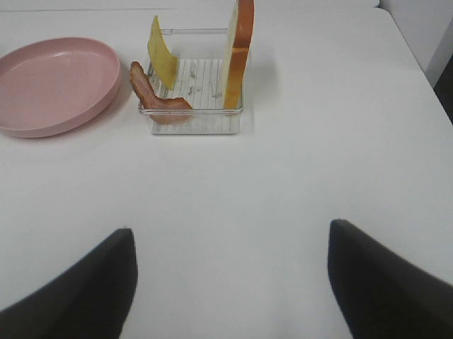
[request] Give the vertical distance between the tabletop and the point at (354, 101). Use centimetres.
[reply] 0.0 cm
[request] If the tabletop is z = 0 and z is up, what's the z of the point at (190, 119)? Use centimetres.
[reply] 2.5 cm
